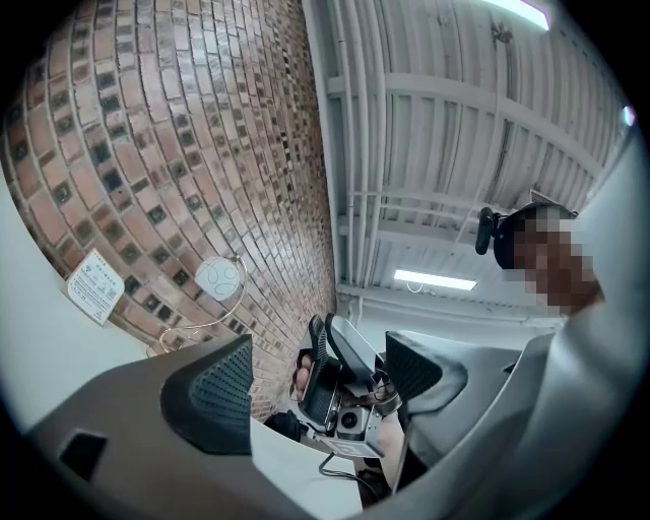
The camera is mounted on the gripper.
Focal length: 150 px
Nearer to camera: the surface at x=315, y=274, or the surface at x=250, y=161? Tell me briefly.

The surface at x=250, y=161 is closest.

Is the gap between the camera and the surface at x=329, y=271 smaller than 1 m? (yes/no)

no

For the log: distance between the surface at x=454, y=309 and the surface at x=315, y=274? A rough figure will do. Tell me briefly.

Straight line: 2.9 m.

What is the distance between the camera and the surface at x=447, y=244? A rough figure will do. Tell me briefly.

Roughly 1.7 m.

From where this photo was taken, how far away is the surface at x=454, y=309? A rough figure will do. Tell me briefly.

It's roughly 2.3 m from the lens.

From this vantage point, how far off is the surface at x=451, y=164? A rough figure will do. Tell me briefly.

Depth: 1.3 m.

What is the distance between the surface at x=331, y=326 and the surface at x=250, y=161, measured point to point? A rough figure will do. Tell me briefly.

Close to 0.7 m.

